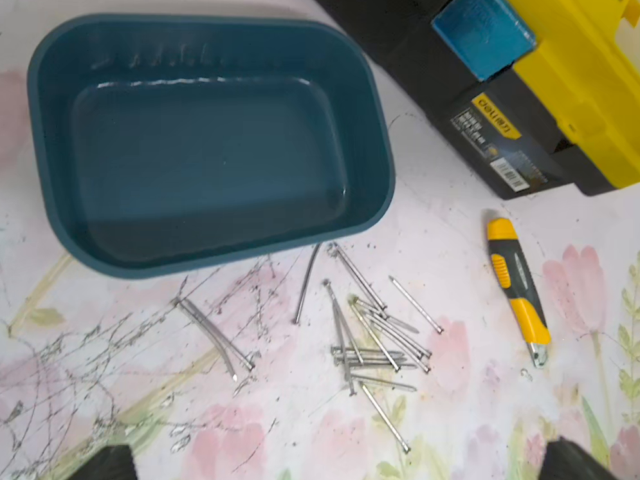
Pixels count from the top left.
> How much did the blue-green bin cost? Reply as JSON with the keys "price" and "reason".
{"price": null, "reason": "The photo can't show what the bin cost."}
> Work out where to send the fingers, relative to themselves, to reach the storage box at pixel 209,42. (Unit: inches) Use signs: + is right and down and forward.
-3.8, -2.1, 11.4
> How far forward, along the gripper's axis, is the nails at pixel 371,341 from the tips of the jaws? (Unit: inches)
9.6
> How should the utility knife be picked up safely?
By its handle, away from the blade end
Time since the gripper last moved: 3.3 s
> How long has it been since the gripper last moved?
3.3 s
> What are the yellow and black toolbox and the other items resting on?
a floral-patterned surface
